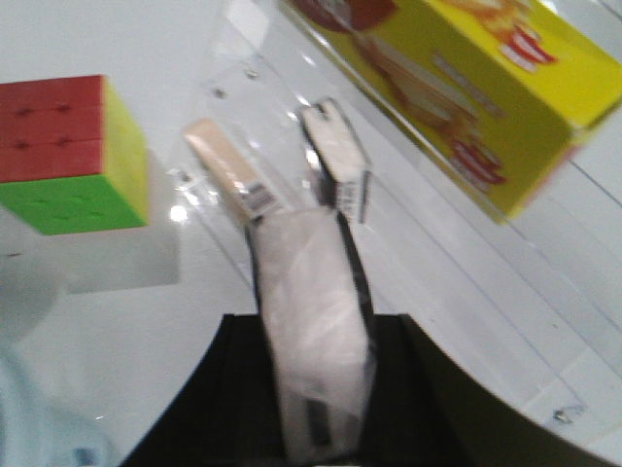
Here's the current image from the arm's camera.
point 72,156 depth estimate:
33 centimetres
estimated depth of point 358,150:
27 centimetres
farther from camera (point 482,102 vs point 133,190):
point 133,190
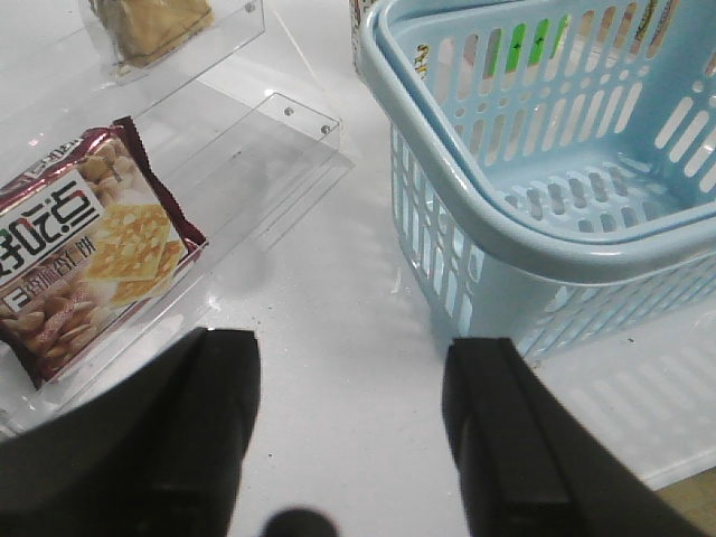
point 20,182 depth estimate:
33 centimetres
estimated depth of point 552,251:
23 centimetres
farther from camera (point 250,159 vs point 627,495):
point 250,159
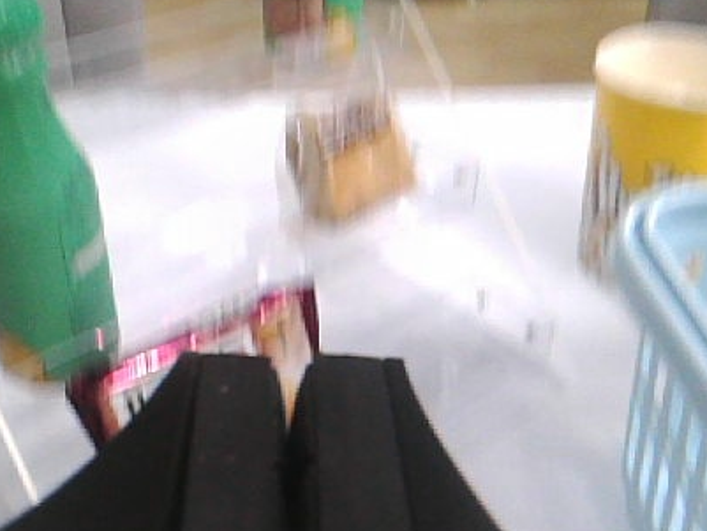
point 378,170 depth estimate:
55 centimetres
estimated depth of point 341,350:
63 centimetres
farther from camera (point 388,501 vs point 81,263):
point 81,263
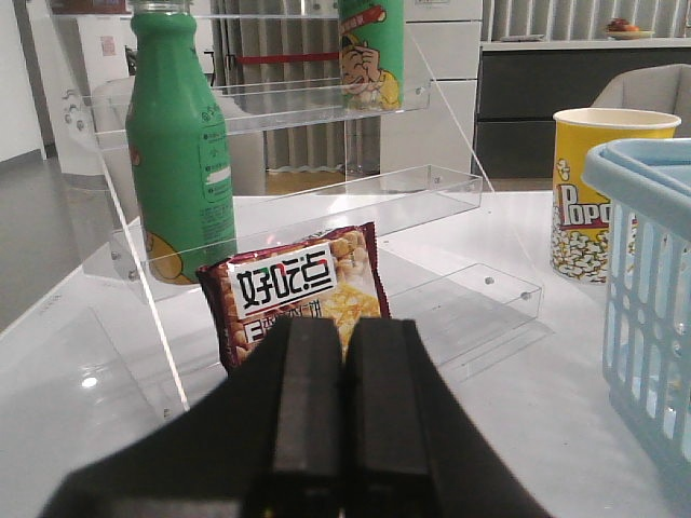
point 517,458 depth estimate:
35 centimetres
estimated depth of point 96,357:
48 centimetres
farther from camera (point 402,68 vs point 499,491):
point 402,68
